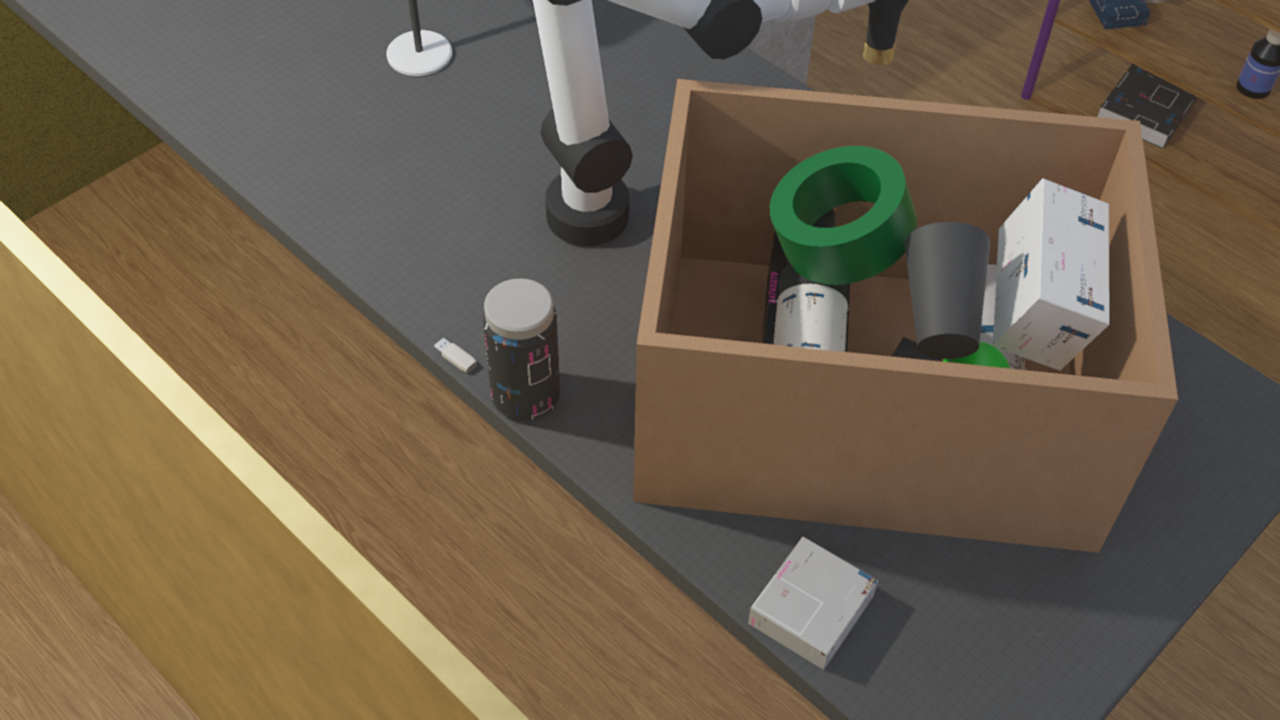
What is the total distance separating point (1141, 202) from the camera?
119.0 cm

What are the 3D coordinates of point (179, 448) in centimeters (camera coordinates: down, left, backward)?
(6.2, 32.4, -102.2)

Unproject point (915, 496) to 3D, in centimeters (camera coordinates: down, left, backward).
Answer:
(11.3, -22.9, -120.6)

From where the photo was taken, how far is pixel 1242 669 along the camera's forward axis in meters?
2.078

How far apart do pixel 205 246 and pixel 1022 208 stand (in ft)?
5.619

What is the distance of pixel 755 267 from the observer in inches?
56.31

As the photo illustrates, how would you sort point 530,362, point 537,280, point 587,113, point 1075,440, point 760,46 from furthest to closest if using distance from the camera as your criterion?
point 760,46
point 537,280
point 587,113
point 530,362
point 1075,440

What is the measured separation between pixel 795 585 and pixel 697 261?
0.382 metres

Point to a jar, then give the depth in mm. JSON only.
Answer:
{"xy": [522, 349], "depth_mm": 1228}

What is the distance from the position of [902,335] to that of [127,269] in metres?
1.609

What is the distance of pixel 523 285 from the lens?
124.1 centimetres

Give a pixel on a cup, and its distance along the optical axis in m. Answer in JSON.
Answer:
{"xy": [948, 287], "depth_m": 1.150}

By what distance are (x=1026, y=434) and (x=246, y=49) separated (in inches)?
38.55

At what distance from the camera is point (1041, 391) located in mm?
1078

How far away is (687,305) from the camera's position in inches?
55.07

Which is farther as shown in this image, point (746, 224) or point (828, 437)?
point (746, 224)

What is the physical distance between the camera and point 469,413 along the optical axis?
7.660 ft

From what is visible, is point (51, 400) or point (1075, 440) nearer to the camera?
point (1075, 440)

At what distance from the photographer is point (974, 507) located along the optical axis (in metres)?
1.208
